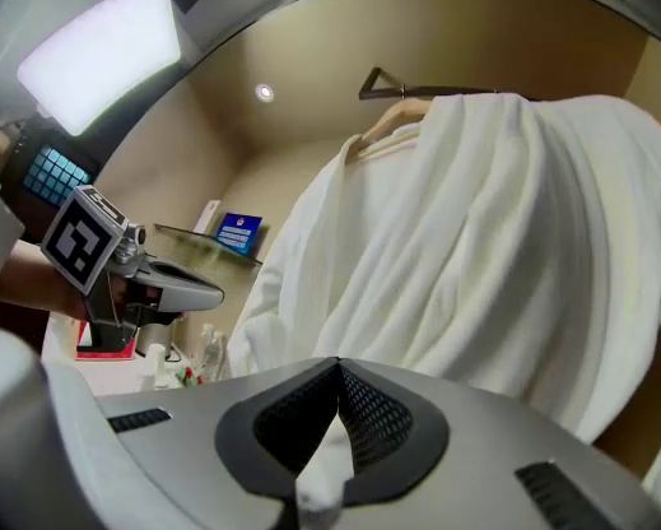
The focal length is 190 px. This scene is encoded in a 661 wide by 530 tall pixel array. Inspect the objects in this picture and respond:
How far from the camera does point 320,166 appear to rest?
0.77m

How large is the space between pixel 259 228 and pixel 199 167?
531 millimetres

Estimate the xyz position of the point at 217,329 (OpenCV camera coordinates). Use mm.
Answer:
(-440, 250, 673)

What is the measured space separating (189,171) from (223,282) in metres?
0.61

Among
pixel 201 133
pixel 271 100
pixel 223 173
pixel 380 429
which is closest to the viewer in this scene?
pixel 380 429

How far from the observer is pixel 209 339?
64.9 centimetres

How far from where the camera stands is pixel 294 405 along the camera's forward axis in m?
0.07

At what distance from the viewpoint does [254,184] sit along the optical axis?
3.035 feet

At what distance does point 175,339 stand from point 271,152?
3.498ft

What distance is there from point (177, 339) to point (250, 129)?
116.1cm

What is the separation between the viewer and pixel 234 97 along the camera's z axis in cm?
67.6

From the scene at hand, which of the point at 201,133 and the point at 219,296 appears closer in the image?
the point at 219,296

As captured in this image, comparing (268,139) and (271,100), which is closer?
(271,100)

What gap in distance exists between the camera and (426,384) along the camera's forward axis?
0.07 meters

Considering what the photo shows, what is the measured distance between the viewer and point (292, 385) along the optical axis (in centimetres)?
7.5

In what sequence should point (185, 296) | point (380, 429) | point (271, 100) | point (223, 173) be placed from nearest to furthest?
point (380, 429) → point (185, 296) → point (271, 100) → point (223, 173)

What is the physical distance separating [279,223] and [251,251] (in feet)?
0.54

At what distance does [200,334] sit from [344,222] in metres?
0.83

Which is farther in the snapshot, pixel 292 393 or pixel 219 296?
pixel 219 296

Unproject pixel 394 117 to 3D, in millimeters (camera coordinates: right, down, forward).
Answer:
(140, -329, 352)

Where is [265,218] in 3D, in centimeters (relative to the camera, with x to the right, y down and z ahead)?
(-28.1, -19.9, 79.5)

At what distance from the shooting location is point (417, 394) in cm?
6.4

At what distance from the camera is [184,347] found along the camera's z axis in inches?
30.44
